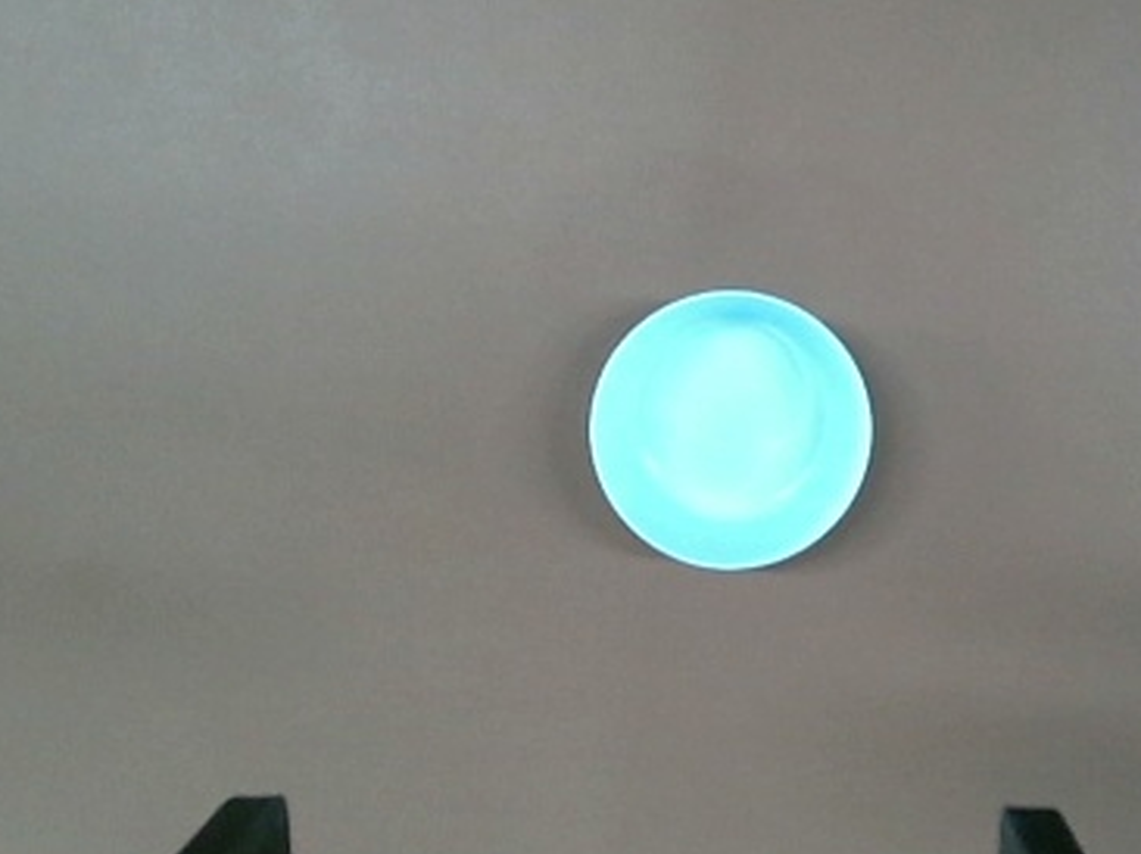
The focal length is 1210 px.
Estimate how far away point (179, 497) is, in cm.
56.5
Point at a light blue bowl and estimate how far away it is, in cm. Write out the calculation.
Position in the image: (731, 419)
Endpoints: (590, 430), (871, 430)
Span in pixels = 871 - 590 = 281 px
Physical span: about 12.2 cm
Distance from the camera = focal length * physical span / span in pixels = 1210 * 12.2 / 281 = 52.5 cm
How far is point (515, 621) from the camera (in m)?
0.568
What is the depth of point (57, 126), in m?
0.550
